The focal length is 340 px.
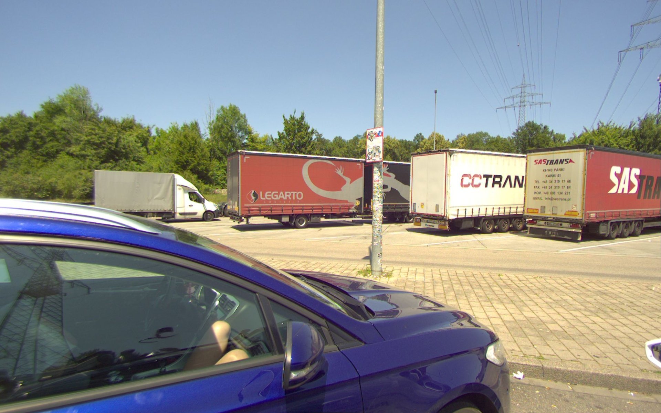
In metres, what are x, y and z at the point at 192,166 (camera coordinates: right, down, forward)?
(-15.27, -4.41, 36.78)

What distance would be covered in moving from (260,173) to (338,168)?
15.8 ft

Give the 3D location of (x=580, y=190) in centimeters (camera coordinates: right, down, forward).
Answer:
(1037, -73, 1419)

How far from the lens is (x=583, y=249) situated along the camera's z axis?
12.3 m

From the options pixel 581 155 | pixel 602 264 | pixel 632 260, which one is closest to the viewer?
pixel 602 264

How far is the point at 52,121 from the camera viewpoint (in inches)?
1716

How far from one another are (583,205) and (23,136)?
5171cm

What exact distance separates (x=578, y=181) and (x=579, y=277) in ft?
32.2

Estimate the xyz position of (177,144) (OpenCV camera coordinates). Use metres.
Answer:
(-16.74, -6.70, 36.49)

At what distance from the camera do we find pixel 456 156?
632 inches

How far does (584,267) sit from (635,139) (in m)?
38.8

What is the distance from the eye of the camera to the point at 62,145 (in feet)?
140

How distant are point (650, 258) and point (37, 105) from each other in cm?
6930

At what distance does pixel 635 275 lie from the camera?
738 cm

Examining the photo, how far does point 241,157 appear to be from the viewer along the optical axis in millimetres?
17265

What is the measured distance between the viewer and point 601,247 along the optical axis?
1253cm

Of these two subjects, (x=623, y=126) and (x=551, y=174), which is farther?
(x=623, y=126)

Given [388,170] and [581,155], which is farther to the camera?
[388,170]

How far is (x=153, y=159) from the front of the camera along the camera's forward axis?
38867 mm

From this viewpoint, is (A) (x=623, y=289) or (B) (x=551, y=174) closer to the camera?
(A) (x=623, y=289)

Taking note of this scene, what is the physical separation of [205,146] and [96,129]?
1069 centimetres

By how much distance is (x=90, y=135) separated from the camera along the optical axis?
1418 inches

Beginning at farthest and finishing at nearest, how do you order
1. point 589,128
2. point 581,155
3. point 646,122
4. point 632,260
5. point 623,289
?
point 589,128 → point 646,122 → point 581,155 → point 632,260 → point 623,289
